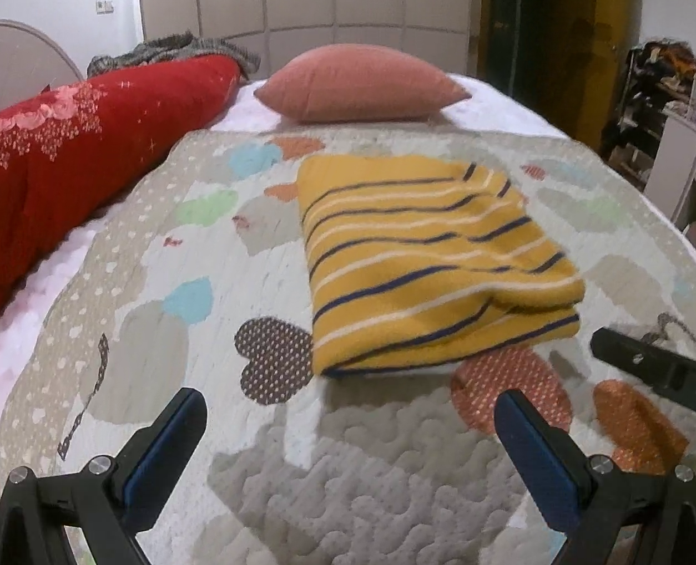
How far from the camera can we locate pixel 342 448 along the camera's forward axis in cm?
18.7

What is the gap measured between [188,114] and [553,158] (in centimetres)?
73.5

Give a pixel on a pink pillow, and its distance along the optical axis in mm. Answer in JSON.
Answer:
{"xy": [360, 83], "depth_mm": 573}

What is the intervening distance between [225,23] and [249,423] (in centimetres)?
243.3

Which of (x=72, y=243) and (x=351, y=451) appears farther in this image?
(x=72, y=243)

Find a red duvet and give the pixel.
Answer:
(22, 185)

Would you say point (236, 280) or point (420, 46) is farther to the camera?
point (420, 46)

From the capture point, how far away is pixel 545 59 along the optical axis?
93.08 inches

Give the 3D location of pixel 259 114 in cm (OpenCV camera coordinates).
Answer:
(-22.7, -43.1, 78.0)

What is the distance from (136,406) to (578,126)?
3302mm

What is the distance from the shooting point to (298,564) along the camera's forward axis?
0.444ft

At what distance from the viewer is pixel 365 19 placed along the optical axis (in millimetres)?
1673

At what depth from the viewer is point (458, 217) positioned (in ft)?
0.894

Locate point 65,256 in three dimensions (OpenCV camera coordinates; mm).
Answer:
(-389, -39, 352)

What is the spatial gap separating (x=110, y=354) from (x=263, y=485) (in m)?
0.176

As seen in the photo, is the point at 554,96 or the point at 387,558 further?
the point at 554,96

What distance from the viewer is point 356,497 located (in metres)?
0.165

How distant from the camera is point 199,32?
168.7 centimetres

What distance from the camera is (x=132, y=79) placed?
46.8 centimetres

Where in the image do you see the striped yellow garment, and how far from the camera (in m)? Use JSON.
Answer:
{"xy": [432, 263], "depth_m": 0.225}
